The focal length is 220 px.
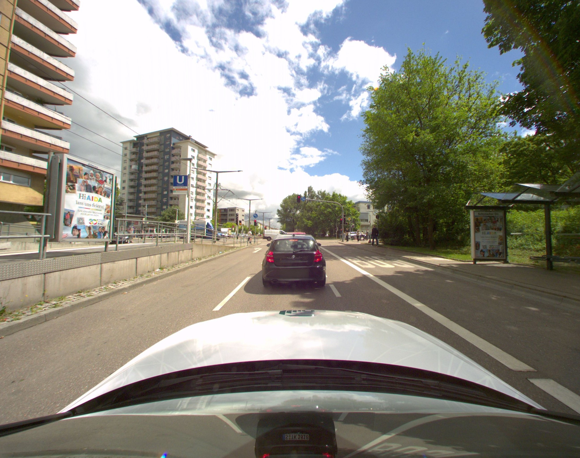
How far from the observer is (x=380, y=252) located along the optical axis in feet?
46.2

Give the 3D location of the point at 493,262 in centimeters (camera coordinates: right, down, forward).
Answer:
(840, 145, 916)

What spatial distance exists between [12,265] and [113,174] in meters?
2.94

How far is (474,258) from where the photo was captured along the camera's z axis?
9.01m

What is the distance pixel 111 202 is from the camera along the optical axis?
580 centimetres

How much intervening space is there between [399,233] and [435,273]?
1354cm

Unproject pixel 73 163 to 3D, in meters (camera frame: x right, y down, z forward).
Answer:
(-4.91, -1.41, 4.84)

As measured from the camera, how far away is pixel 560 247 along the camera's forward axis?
1040cm

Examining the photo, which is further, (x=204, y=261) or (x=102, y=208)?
(x=204, y=261)

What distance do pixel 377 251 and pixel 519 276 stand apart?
833cm

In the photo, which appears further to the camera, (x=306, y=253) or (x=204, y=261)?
(x=204, y=261)

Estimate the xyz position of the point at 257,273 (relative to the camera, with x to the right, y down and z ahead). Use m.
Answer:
(-1.28, 1.60, 7.61)

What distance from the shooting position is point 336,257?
39.9 feet

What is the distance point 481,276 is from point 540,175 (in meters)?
25.2

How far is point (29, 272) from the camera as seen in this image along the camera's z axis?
401 cm

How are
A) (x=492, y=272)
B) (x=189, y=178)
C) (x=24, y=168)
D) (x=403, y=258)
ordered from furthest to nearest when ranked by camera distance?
(x=24, y=168) → (x=403, y=258) → (x=189, y=178) → (x=492, y=272)

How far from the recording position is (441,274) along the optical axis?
7383mm

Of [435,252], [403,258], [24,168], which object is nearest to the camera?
[403,258]

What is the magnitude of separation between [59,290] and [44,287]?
1.05 feet

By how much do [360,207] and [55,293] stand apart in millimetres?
63122

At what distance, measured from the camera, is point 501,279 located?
5.86 meters

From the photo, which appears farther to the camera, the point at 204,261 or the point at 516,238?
the point at 516,238

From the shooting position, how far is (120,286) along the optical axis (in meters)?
5.55
